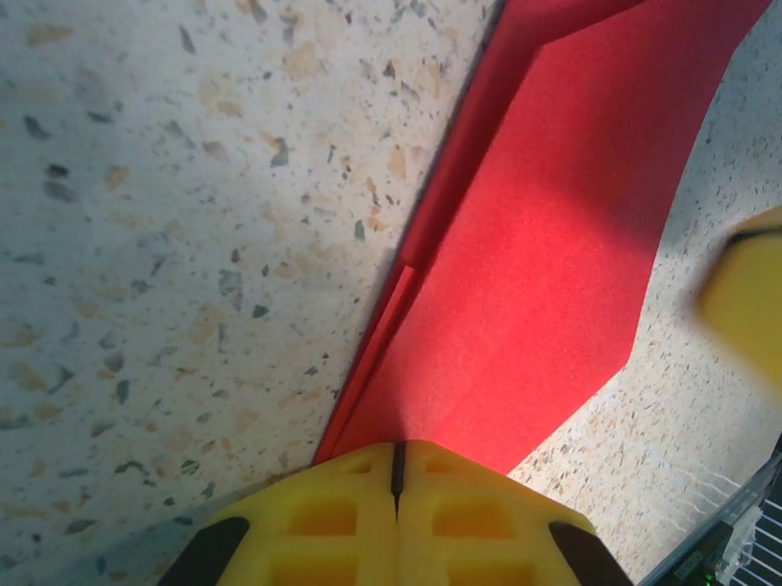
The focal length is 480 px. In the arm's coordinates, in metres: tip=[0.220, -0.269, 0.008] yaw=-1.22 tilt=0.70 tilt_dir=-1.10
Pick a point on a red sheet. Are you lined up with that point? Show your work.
Red sheet: pixel (501, 330)
Spot straight below the gripper: (391, 461)
Error right in the image ≈ 0.030 m
Error up in the image ≈ 0.020 m
Image right, in the arm's axes = (cos(yaw), sin(yaw)) = (cos(-1.22), sin(-1.22)) = (0.344, -0.939)
Image up, in the arm's axes = (-sin(yaw), cos(yaw)) = (0.939, 0.344)
Move = error right * image right + error up * image up = 0.030 * (0.344, -0.939) + 0.020 * (0.939, 0.344) = (0.029, -0.021) m
Goal = tip + move = (0.220, -0.269) + (0.029, -0.021) = (0.249, -0.290) m
Distance to move = sqrt(0.029^2 + (-0.021)^2) = 0.036 m
Lined up (within 0.02 m)? 0.036 >= 0.02, so no
